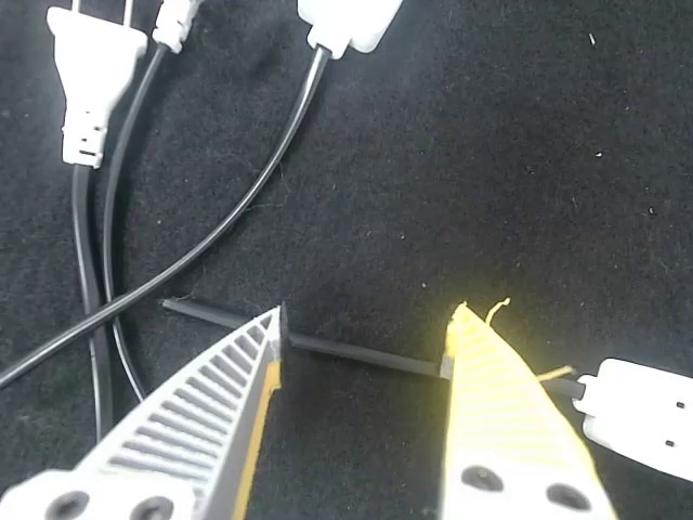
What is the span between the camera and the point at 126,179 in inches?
5.64

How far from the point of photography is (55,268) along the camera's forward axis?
0.137 metres

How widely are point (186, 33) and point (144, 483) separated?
122 millimetres

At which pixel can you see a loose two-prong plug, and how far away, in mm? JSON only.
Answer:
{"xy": [82, 55], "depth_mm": 132}

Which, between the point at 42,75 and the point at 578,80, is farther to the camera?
the point at 578,80

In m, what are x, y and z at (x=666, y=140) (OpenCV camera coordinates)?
(0.122, -0.041, 0.180)

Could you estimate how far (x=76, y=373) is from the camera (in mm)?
135

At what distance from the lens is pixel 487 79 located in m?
0.169

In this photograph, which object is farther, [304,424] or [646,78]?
[646,78]

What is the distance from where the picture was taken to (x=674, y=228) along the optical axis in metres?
0.177

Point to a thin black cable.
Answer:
(357,352)

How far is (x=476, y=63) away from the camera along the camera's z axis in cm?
16.9

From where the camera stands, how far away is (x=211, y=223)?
14.7 cm

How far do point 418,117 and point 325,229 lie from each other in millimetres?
49

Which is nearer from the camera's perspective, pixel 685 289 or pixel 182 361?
pixel 182 361

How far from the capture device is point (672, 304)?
174 mm

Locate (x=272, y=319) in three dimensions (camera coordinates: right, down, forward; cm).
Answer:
(-1.5, 1.6, 12.1)

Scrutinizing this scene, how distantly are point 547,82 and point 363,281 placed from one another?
0.097 meters

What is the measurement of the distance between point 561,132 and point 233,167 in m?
0.113
